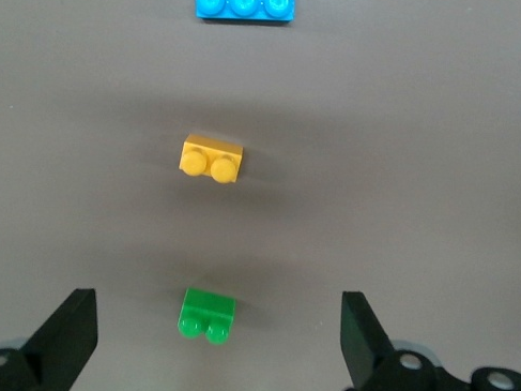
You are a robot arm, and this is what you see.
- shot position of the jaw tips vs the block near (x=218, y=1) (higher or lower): lower
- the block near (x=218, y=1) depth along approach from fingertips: 238 mm
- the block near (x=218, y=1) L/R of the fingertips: left
